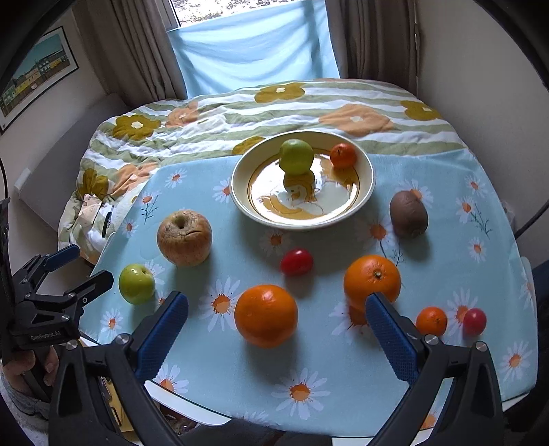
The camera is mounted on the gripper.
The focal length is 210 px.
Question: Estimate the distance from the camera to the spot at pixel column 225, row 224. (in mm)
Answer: Roughly 292 mm

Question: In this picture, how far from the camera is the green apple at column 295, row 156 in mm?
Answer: Roughly 275 mm

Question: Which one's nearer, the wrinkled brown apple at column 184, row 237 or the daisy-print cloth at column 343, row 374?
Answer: The daisy-print cloth

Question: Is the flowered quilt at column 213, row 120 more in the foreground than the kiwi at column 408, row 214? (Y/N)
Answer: N

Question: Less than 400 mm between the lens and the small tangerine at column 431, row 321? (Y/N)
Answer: Y

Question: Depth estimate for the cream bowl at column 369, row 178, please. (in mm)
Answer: Roughly 250 mm

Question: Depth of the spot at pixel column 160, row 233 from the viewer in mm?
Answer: Roughly 223 mm

